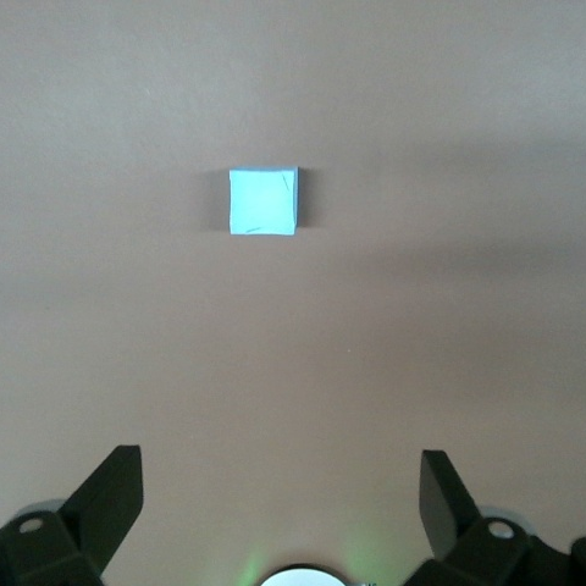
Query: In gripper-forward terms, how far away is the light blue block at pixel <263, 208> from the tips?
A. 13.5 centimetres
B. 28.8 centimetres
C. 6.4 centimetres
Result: B.
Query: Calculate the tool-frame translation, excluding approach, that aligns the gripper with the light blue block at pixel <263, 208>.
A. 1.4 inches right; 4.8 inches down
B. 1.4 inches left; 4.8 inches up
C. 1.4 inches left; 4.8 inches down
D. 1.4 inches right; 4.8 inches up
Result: B.
